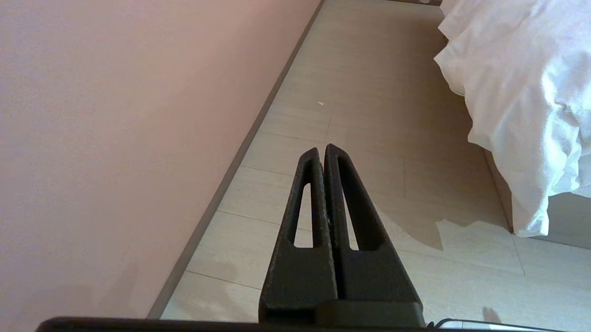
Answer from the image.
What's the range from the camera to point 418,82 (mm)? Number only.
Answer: 1465
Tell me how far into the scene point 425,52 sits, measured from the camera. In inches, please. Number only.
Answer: 67
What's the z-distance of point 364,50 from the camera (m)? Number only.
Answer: 1.68
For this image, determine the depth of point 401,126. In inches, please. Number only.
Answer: 48
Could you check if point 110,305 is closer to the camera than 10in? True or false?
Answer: false
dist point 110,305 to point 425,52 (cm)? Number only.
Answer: 184
